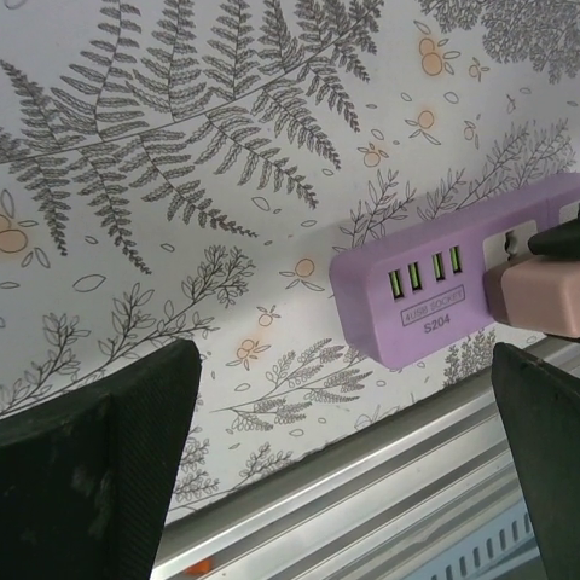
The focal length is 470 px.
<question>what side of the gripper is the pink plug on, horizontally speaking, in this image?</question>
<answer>right</answer>
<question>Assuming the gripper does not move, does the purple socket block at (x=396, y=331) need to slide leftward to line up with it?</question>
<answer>yep</answer>
